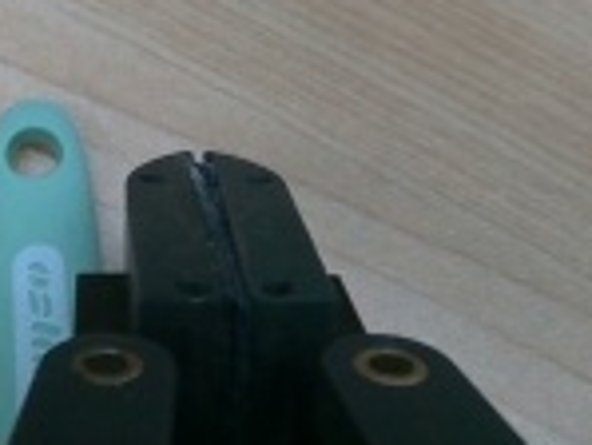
**Question:** Could you tell me how far apart the spot at (510, 105) and the spot at (439, 431) really are? Reply in plain English.
**Answer:** Roughly 89mm in a straight line.

**Question:** Is the spot at (25, 288) or the spot at (307, 57) the nearer one? Reply in plain English.
**Answer:** The spot at (25, 288), by the look of it.

**Question:** Depth reading at the spot at (510, 105)? Reply in plain English.
**Answer:** It's about 145mm away.

**Question:** Estimate the true distance between the spot at (526, 192) and the spot at (25, 288). Reply in plain English.
**Answer:** I get 78mm.

